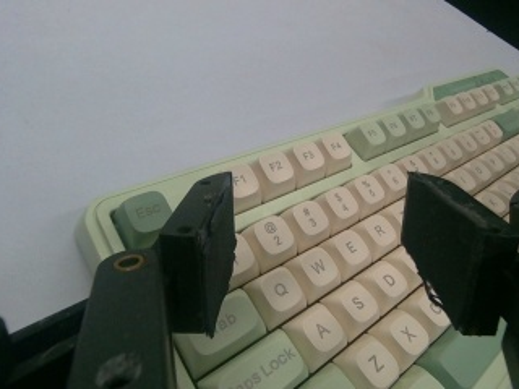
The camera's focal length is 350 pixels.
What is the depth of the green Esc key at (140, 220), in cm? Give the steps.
Actual size: about 2.0 cm
Endpoints: (118, 232), (169, 207)
Size in pixels = sqrt((169 - 118)^2 + (232 - 207)^2) = 57 px
Depth = focal length * actual size / size in pixels = 350 * 2.0 / 57 = 12.3 cm
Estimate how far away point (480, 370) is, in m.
0.13
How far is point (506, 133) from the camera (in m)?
0.24
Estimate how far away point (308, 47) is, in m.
0.32
